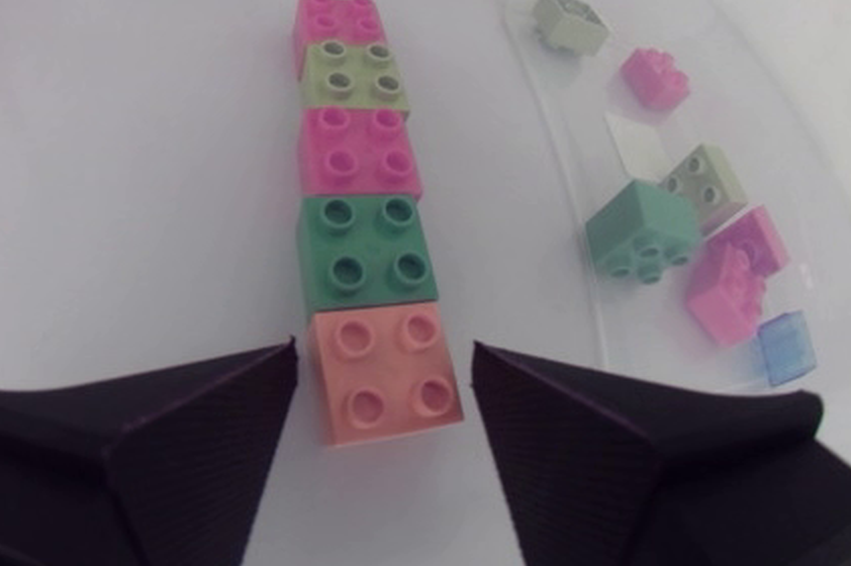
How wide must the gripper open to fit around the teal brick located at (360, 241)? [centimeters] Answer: 3.2 centimeters
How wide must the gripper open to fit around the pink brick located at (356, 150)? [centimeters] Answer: 3.2 centimeters
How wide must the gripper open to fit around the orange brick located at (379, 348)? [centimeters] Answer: 3.1 centimeters
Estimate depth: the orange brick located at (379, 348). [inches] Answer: 4.1 inches
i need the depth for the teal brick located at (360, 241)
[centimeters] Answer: 11.8 centimeters
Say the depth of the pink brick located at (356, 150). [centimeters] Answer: 13.2 centimeters
